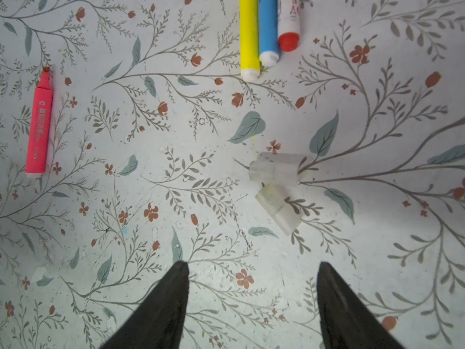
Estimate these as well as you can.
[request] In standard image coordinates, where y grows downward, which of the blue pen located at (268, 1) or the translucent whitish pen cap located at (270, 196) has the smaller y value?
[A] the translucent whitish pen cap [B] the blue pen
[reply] [B]
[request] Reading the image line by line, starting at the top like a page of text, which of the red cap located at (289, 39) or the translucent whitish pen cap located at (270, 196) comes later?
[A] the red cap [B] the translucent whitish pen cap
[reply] [B]
